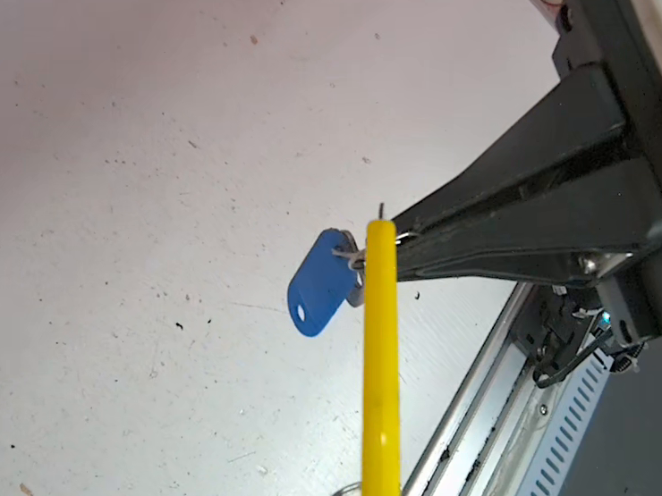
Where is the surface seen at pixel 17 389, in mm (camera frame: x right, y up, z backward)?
(-196, -83, -395)

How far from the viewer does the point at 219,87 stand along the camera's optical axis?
50.1 cm

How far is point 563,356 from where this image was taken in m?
0.561

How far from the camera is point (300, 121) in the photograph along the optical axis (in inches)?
20.57

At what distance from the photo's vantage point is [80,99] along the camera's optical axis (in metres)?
0.453

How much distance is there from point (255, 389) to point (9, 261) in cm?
18.4

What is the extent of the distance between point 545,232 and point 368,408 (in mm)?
89

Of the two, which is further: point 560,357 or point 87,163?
point 560,357

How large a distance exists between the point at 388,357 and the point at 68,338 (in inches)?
14.61

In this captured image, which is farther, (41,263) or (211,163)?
(211,163)

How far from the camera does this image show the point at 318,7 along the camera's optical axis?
560mm

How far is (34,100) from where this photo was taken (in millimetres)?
441

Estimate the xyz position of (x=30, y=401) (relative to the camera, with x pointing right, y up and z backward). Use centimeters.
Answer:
(-18.8, -9.1, -39.5)

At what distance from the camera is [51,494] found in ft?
1.271

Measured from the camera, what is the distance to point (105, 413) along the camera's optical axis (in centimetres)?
41.0

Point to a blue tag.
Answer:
(321, 282)

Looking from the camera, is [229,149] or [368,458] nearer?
[368,458]

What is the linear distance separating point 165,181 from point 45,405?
0.544 ft
